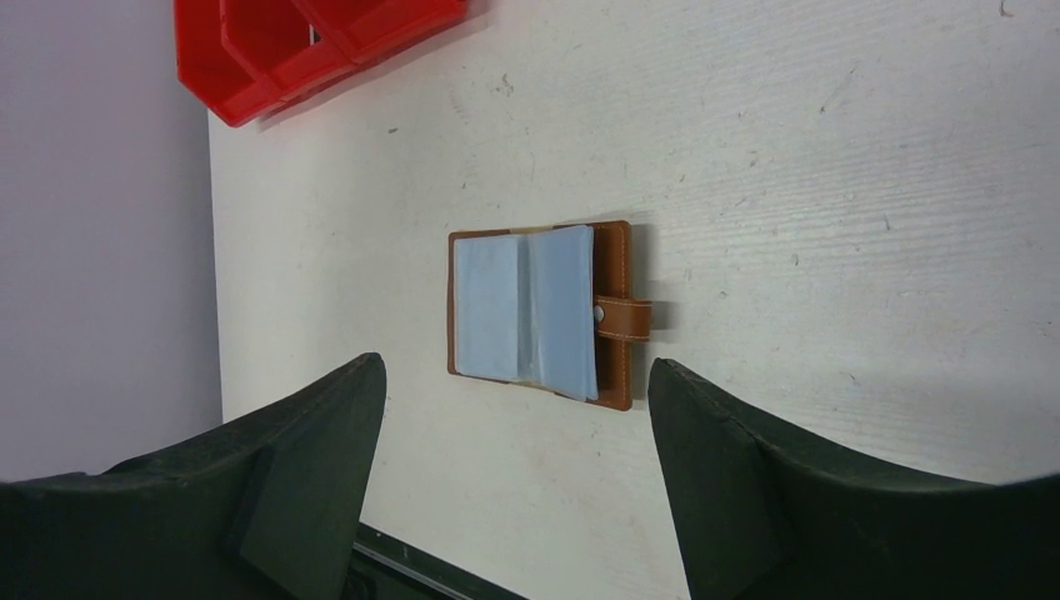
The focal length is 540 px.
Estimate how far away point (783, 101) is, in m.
0.253
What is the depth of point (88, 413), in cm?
63.9
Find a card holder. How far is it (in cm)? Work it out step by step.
Position in the image: (520, 275)
Opposite edges: (549, 228), (549, 390)
Apparent size = 390 − 228 = 162 px
Physical size ≈ 9.8 cm
Depth = focal length × physical size ÷ apparent size = 540 × 9.8 ÷ 162 = 32.7 cm
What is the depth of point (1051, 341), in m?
0.196
